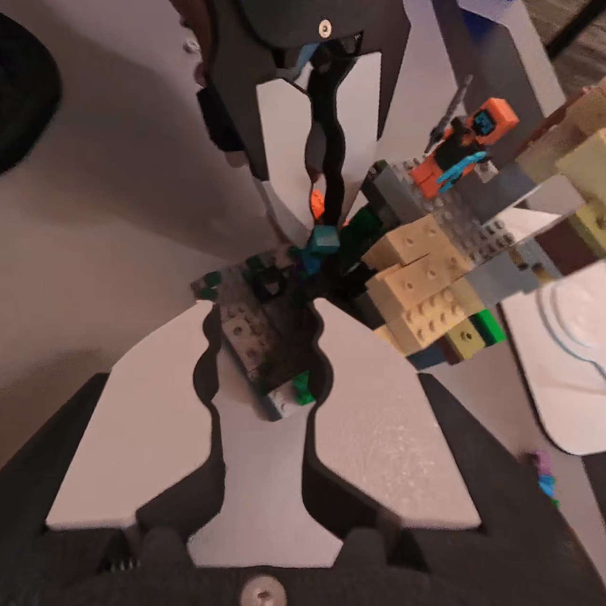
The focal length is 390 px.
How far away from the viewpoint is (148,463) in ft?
0.22

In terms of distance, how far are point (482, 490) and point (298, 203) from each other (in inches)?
6.52

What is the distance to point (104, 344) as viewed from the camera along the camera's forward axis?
19.5cm

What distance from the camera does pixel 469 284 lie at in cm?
17.1

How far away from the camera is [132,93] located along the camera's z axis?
0.898ft

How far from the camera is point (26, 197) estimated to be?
210mm

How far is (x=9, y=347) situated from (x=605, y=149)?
247 millimetres

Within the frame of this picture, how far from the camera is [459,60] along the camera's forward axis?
19.62 inches

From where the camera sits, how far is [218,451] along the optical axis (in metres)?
0.07

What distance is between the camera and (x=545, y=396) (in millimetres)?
319

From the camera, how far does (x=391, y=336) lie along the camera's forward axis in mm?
167

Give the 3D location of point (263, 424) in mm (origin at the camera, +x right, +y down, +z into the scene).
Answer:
(-25, 72, 215)

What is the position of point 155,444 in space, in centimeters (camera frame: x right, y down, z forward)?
(-2.9, 2.8, 7.1)

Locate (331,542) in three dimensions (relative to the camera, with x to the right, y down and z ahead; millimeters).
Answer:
(14, 133, 204)
